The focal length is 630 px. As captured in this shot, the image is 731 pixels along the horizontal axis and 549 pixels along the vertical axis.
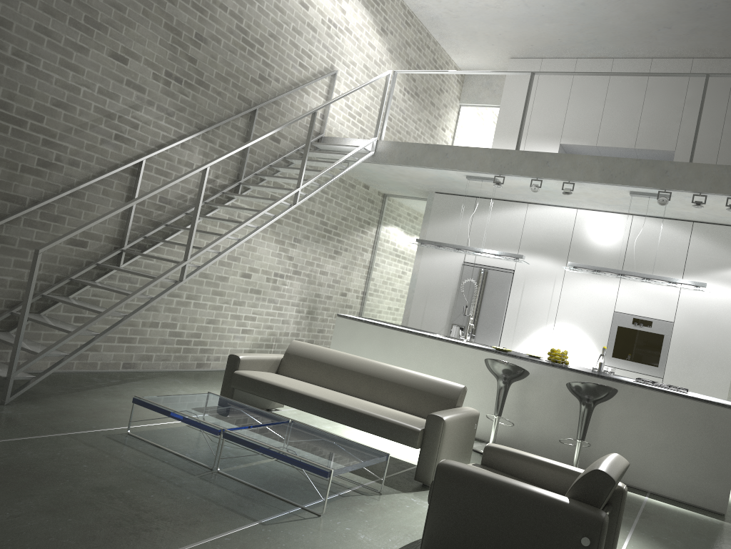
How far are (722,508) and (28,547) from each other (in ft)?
18.4

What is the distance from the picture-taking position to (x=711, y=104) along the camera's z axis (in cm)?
981

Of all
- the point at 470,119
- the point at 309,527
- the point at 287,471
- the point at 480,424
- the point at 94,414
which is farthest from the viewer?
the point at 470,119

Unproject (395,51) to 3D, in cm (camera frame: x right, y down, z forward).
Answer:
(48, -357, 1018)

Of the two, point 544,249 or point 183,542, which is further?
point 544,249

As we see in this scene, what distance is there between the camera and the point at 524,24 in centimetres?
1009

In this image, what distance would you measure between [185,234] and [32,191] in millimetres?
1818

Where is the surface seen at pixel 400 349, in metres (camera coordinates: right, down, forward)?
(0.41, 0.87, 7.37)

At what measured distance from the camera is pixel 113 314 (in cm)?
521

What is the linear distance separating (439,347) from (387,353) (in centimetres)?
66

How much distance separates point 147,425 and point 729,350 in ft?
21.4

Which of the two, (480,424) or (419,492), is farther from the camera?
(480,424)

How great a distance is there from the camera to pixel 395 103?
10.5 meters

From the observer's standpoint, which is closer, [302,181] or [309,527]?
[309,527]

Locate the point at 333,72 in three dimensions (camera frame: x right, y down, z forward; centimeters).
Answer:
(-45, -277, 868)

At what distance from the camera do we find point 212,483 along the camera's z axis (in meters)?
3.77

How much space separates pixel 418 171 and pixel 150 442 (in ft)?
17.0

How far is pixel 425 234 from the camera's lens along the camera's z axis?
948 centimetres

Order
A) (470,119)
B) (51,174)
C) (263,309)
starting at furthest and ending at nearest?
(470,119) > (263,309) > (51,174)

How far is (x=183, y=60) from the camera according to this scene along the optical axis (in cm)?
650

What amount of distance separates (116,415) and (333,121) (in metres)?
5.49

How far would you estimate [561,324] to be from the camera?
8394 millimetres

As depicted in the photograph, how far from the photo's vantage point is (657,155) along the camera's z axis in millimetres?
10376
